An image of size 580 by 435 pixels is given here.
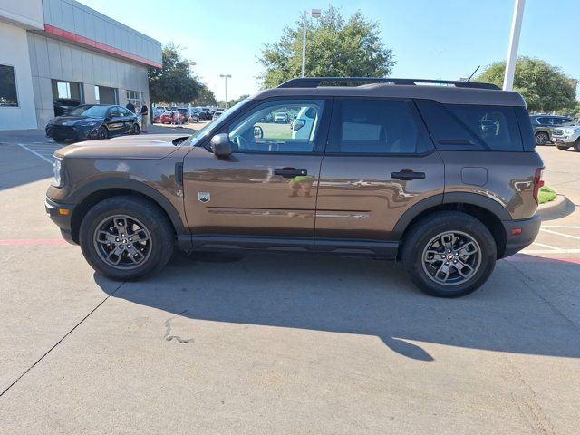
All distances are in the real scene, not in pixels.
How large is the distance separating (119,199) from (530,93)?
44098 millimetres

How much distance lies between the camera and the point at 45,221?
6.17 m

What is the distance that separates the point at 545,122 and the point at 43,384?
28.4 m

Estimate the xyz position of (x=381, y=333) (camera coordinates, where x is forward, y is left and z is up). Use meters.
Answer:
(3.38, -0.73, -0.93)

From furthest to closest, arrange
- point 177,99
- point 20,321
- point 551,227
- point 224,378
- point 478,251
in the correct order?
1. point 177,99
2. point 551,227
3. point 478,251
4. point 20,321
5. point 224,378

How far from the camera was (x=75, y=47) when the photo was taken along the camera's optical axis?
23.3m

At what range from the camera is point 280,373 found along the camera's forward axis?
9.35 feet

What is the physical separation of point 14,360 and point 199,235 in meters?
1.76

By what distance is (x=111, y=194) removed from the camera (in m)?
4.18

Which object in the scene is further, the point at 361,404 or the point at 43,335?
the point at 43,335

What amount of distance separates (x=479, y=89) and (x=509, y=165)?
2.57 feet

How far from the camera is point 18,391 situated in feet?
8.46

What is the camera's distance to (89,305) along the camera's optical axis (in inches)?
145

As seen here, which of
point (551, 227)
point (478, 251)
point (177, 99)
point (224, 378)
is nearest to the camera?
point (224, 378)

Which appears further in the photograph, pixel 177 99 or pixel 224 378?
pixel 177 99

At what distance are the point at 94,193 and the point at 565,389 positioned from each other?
415 cm

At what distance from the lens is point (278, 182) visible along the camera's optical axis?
3.86m

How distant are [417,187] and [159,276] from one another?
8.84 ft

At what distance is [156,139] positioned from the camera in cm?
469

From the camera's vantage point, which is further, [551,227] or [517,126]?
[551,227]

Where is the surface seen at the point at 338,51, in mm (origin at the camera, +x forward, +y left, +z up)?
(26609, -3042, 10433)

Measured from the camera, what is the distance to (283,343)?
10.5 ft

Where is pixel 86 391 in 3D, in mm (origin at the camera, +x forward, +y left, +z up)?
(2600, 1247, -1069)
